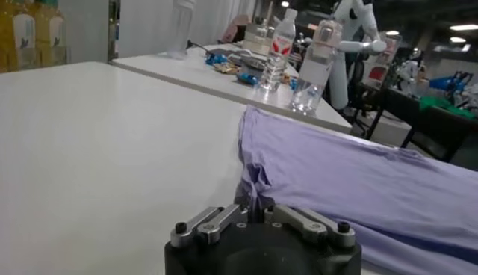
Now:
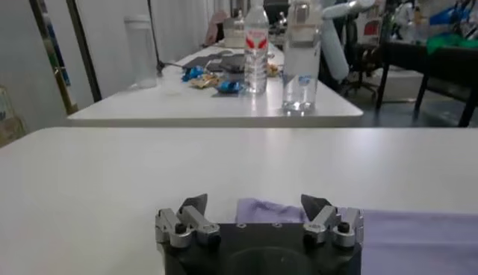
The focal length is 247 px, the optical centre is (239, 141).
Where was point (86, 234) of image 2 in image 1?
[146, 132]
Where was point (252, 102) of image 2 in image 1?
[265, 94]
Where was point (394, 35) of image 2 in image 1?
[395, 86]
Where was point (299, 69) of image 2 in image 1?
[312, 77]
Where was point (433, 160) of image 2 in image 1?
[392, 165]
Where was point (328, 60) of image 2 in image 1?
[331, 88]
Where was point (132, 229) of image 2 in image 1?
[178, 138]
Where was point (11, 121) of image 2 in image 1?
[61, 49]
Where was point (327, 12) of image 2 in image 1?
[342, 45]
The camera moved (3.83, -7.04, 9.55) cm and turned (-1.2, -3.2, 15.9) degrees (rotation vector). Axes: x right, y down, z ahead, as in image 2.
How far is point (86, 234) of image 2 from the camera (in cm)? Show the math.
Same point in image 1: (146, 132)
Lens distortion: small
Corrected for the turn = (146, 132) rotated by (1.2, 3.2, -15.9) degrees = (162, 151)
Disparity in y = 151 - 234 = -83 px
Pixels from centre = 151 - 141 = 10 px
Depth = (focal length · move down - pixels from centre · move ahead) / disparity = (247 · (-7.04) - 10 · 9.55) / (-83) = (-1738.88 - 95.5) / (-83) = -1834.38 / (-83) = 22.1 cm
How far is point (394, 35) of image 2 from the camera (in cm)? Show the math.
Same point in image 1: (395, 86)
Lens distortion: small
Corrected for the turn = (395, 86) rotated by (1.2, 3.2, -15.9) degrees = (393, 34)
Disparity in x = 393 - 394 = -1 px, too small to triangulate
Estimated depth ≈ 515.1 cm
